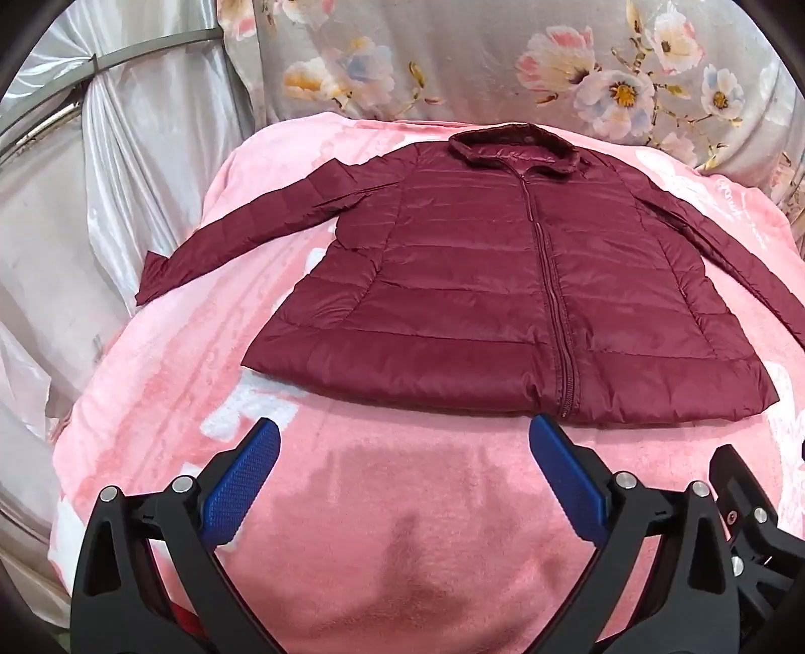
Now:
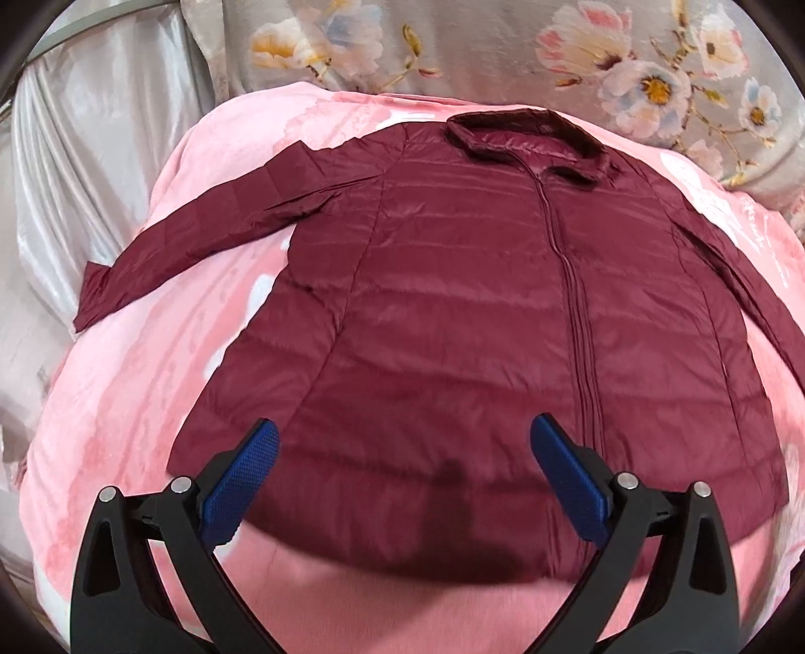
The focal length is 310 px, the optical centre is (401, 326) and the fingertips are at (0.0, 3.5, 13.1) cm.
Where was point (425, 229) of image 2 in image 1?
[435, 212]
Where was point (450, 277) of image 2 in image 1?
[453, 236]
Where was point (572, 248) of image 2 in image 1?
[545, 218]
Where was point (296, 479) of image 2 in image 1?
[351, 345]
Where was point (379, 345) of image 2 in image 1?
[406, 274]
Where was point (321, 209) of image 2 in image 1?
[357, 205]
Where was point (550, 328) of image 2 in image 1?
[523, 259]
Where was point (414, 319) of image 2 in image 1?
[430, 258]
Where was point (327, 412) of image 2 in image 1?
[372, 311]
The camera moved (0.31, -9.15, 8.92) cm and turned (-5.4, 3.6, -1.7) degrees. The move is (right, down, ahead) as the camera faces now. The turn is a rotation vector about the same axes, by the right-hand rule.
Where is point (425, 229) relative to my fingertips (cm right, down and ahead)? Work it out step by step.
In image 1: (435, 212)
Lens distortion: too large to triangulate
Depth by eye ≈ 28.1 cm
Right of the camera ≈ 2.2 cm
Down from the camera ≈ -9.1 cm
From the fingertips = (right, down, depth) − fingertips = (2.2, -9.1, 28.1) − (0.0, 3.5, 13.1) = (2.2, -12.6, 15.0) cm
Between the fingers? no
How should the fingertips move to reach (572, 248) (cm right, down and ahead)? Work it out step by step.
In image 1: (545, 218)
Lens distortion: too large to triangulate
Depth by eye ≈ 26.1 cm
Right of the camera ≈ 16.5 cm
Down from the camera ≈ -7.5 cm
From the fingertips = (right, down, depth) − fingertips = (16.5, -7.5, 26.1) − (0.0, 3.5, 13.1) = (16.5, -11.0, 13.0) cm
Between the fingers? no
